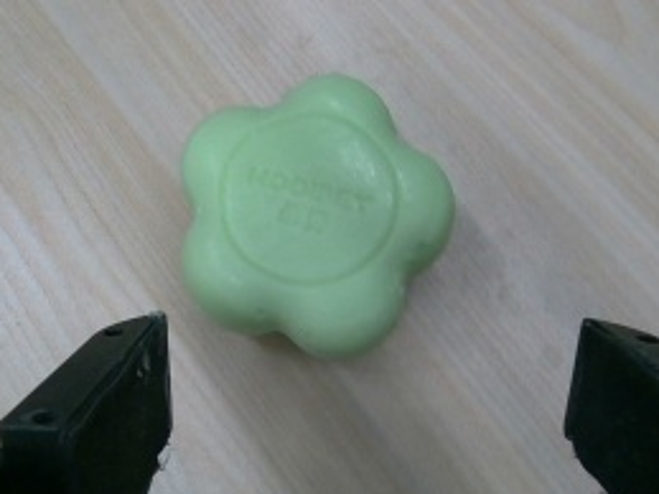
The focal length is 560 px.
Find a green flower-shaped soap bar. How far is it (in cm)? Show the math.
Pixel: (321, 202)
Endpoints: (318, 77), (318, 355)
Size in pixels = 355 - 77 = 278 px
True size ≈ 6.4 cm
Depth = focal length · true size / size in pixels = 560 · 6.4 / 278 = 12.9 cm
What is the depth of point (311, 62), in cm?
16.2
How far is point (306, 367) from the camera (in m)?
0.149
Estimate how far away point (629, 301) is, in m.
0.151
